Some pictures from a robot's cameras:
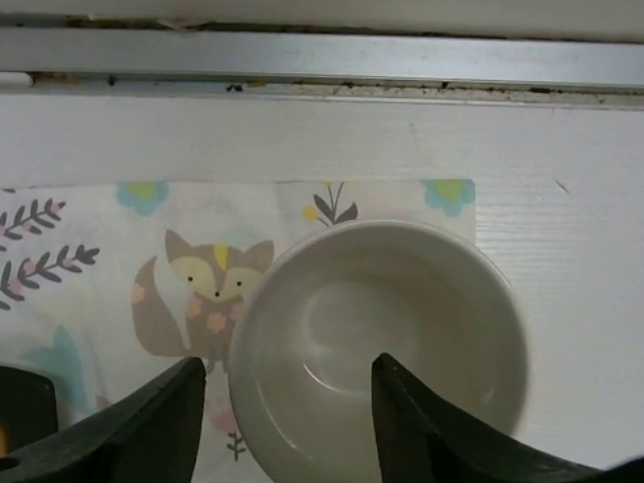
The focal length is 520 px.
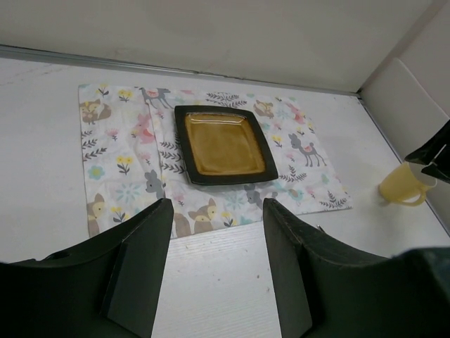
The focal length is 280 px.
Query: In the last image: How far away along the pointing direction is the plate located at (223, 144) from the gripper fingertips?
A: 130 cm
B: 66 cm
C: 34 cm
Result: C
